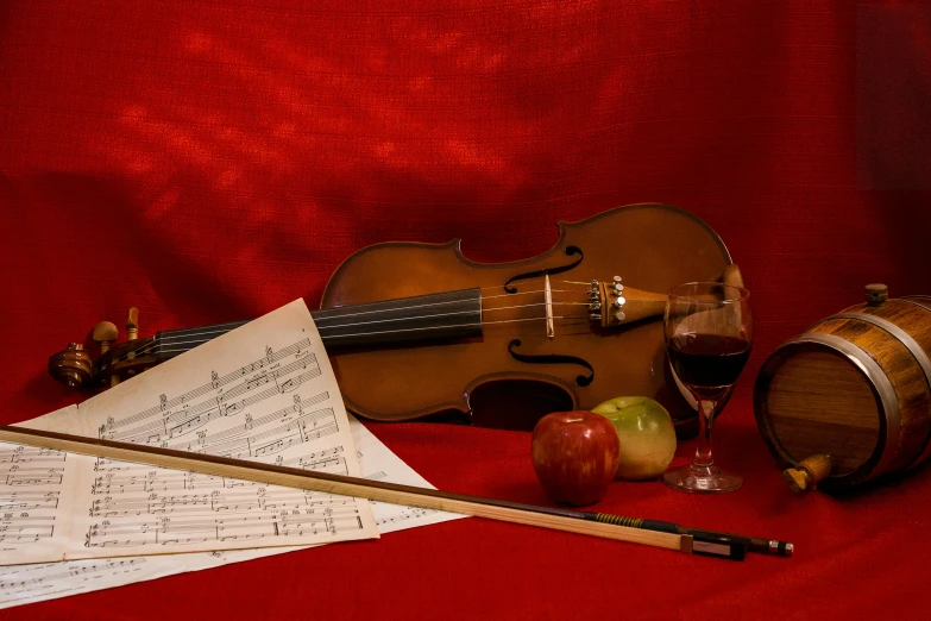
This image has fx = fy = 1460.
- gripper opening for the barrel lid at (819, 409): 11.2 centimetres.
- gripper opening for the red apple at (576, 456): 6.9 centimetres.
- bigger in real life the green apple at (641, 436) or the wine glass at (708, 368): The wine glass.
- greater camera distance (the violin string at (368, 312), the barrel metal hoop at (876, 381)): The violin string.
- the violin string at (368, 312) actual length: 43.7 centimetres.
